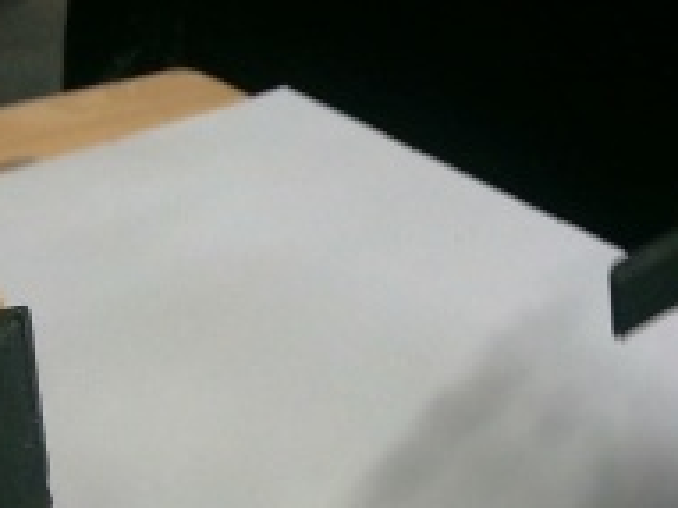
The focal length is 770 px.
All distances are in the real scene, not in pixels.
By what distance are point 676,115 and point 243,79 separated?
764mm

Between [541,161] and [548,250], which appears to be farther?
[541,161]

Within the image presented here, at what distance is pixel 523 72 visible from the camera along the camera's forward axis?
1.198m

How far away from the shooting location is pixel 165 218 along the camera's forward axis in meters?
0.433

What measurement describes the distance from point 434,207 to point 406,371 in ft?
0.625

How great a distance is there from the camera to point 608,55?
113.0 cm

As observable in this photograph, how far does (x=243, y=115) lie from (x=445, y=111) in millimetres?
748

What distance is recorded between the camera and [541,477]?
13.16 inches

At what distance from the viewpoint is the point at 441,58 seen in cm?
125.4

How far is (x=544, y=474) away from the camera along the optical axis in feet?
1.109

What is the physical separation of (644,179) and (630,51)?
186 mm

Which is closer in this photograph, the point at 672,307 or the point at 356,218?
the point at 672,307

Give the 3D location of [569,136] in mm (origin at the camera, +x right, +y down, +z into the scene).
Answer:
(353, -178, 1191)

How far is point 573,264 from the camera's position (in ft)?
1.719

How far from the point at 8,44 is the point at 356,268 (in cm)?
202.1

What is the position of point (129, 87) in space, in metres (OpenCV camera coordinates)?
(-0.166, -0.132, 0.624)

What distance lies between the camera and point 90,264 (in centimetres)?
37.9

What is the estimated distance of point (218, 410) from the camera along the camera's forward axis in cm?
31.8

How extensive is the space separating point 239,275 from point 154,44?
3.991ft

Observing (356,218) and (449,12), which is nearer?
(356,218)

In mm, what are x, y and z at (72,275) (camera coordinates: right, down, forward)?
(-127, 10, 368)

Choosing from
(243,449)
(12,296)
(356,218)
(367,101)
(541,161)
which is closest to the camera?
(243,449)

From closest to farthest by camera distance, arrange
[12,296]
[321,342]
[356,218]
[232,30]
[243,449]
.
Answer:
[243,449] < [12,296] < [321,342] < [356,218] < [232,30]
